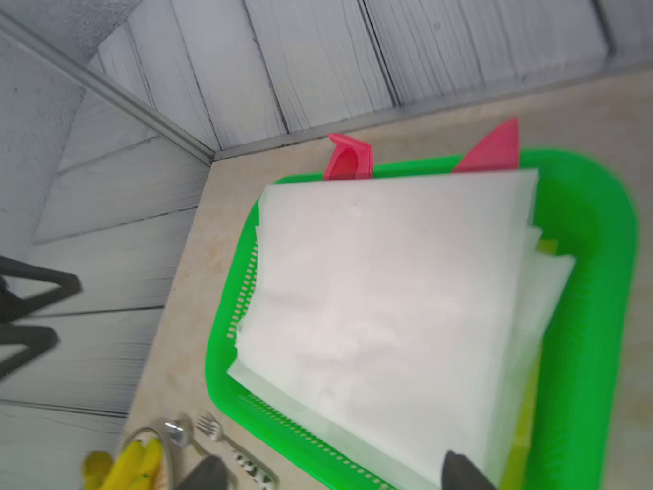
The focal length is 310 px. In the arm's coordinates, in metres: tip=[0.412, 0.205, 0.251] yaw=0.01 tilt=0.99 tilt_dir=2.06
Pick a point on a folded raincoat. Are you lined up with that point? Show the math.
Folded raincoat: at (388, 299)
Where the gripper would land if lowered vertically: (462, 433)
Error right in the picture: about -0.041 m
Error up in the picture: about 0.087 m
Picture right, in the arm's axes = (cos(yaw), sin(yaw)) = (cos(0.01), sin(0.01)) = (1.000, 0.010)
Picture up, in the arm's axes = (-sin(yaw), cos(yaw)) = (-0.010, 1.000)
Move = error right * picture right + error up * picture up = -0.041 * (1.000, 0.010) + 0.087 * (-0.010, 1.000) = (-0.042, 0.087) m
Goal = tip + move = (0.412, 0.205) + (-0.042, 0.087) = (0.370, 0.292) m
Length of the move = sqrt((-0.042)^2 + 0.087^2) = 0.097 m
Lined up (within 0.02 m)? 0.097 >= 0.02, so no
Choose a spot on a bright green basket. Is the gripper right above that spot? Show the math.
Bright green basket: at (611, 274)
Where the gripper would land if lowered vertically: (462, 433)
Error right in the picture: about 0.094 m
Error up in the picture: about 0.083 m
Picture right, in the arm's axes = (cos(yaw), sin(yaw)) = (cos(0.01), sin(0.01)) = (1.000, 0.010)
Picture up, in the arm's axes = (-sin(yaw), cos(yaw)) = (-0.010, 1.000)
Move = error right * picture right + error up * picture up = 0.094 * (1.000, 0.010) + 0.083 * (-0.010, 1.000) = (0.093, 0.084) m
Goal = tip + move = (0.412, 0.205) + (0.093, 0.084) = (0.505, 0.289) m
Length of the move = sqrt(0.093^2 + 0.084^2) = 0.125 m
Lined up (within 0.02 m)? 0.125 >= 0.02, so no
